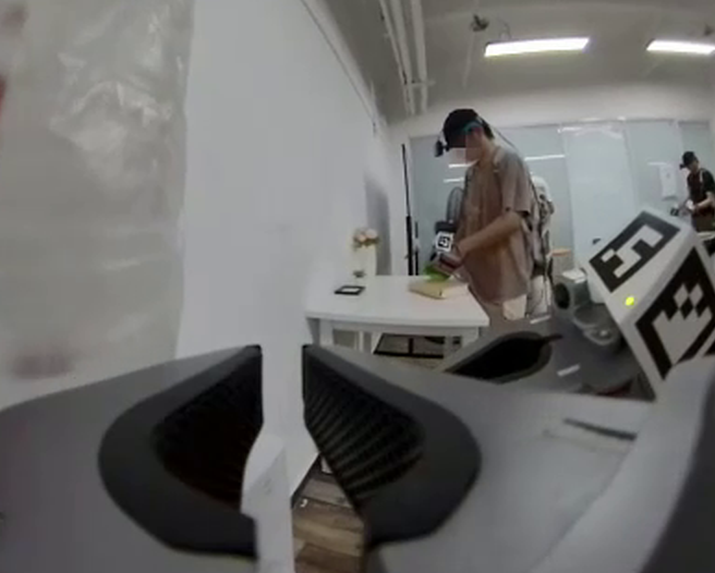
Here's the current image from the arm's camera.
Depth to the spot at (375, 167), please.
Approximately 244.1cm.
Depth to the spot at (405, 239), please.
Approximately 375.0cm.
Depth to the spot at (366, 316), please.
Approximately 96.6cm.
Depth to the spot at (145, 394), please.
Approximately 6.8cm.
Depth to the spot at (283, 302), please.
Approximately 82.9cm.
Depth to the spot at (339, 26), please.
Approximately 143.3cm.
